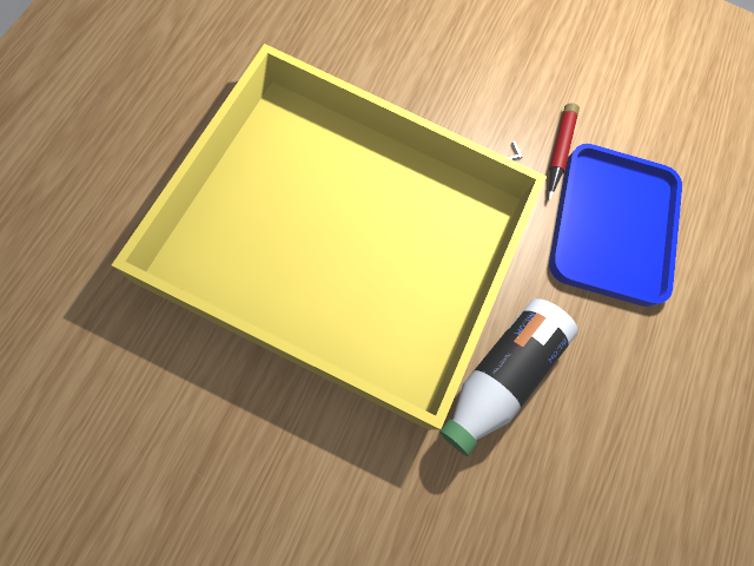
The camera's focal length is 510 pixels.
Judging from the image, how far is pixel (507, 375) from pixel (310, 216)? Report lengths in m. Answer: 0.231
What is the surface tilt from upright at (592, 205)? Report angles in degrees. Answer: 90
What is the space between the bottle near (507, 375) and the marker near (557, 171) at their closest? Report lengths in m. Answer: 0.116
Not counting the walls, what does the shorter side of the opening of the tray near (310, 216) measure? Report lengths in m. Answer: 0.237
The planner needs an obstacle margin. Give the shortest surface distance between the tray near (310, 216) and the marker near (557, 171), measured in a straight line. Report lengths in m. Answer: 0.020
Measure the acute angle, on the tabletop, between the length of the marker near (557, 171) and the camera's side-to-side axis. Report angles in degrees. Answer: 72
